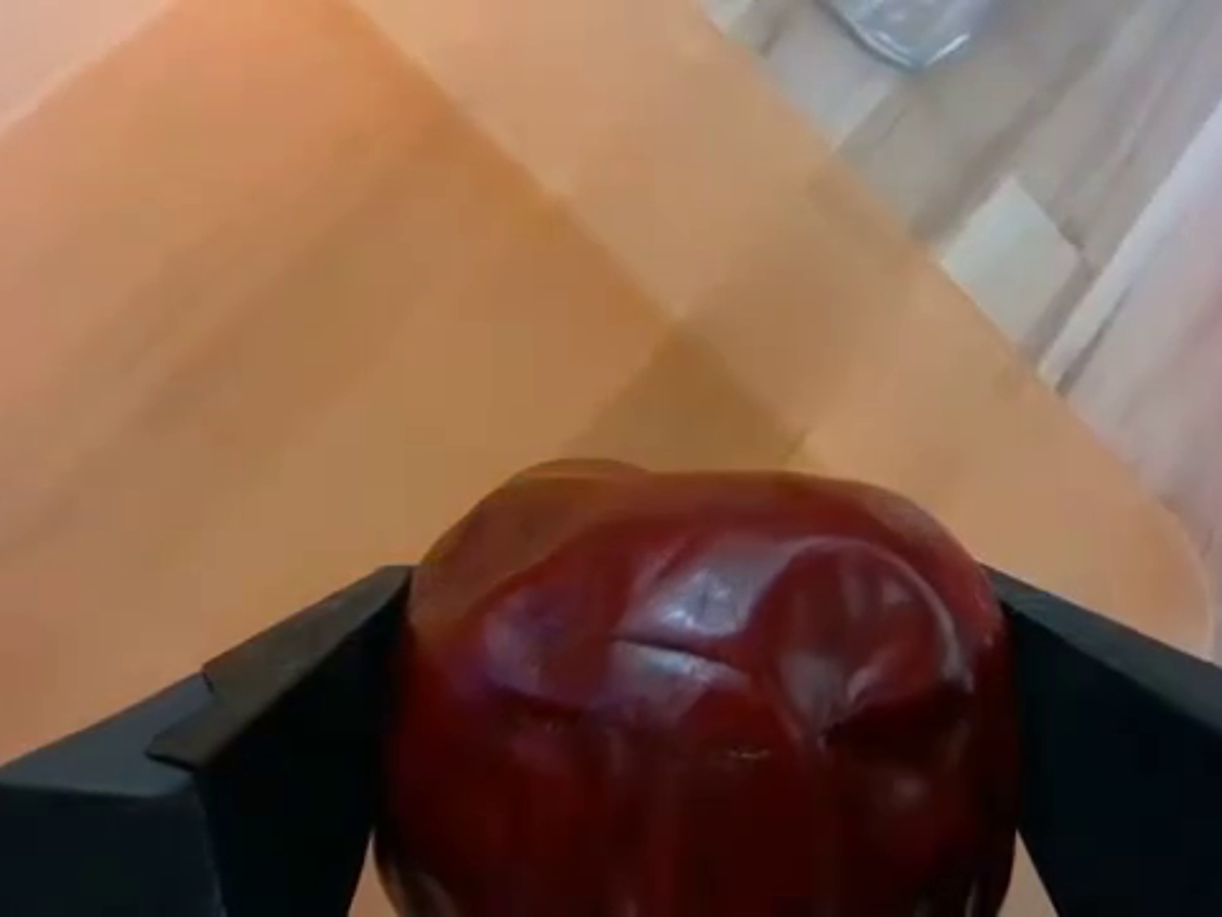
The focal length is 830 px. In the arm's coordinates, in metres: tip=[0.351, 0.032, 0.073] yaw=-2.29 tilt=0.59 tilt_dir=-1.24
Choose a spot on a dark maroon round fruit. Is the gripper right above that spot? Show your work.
Dark maroon round fruit: at (698, 689)
Going straight down, the gripper lands at: (690, 609)
Gap right in the picture ≈ -0.014 m
Gap up in the picture ≈ -0.005 m
Picture right, in the arm's axes = (cos(yaw), sin(yaw)) = (cos(-2.29), sin(-2.29)) = (-0.659, -0.752)
Picture up, in the arm's axes = (-sin(yaw), cos(yaw)) = (0.752, -0.659)
Move = gap right * picture right + gap up * picture up = -0.014 * (-0.659, -0.752) + (-0.005) * (0.752, -0.659) = (0.005, 0.014) m
New position = tip + move = (0.351, 0.032) + (0.005, 0.014) = (0.356, 0.046) m
Distance to move = sqrt(0.005^2 + 0.014^2) = 0.015 m
Lined up (within 0.02 m)? 0.015 < 0.02, so yes
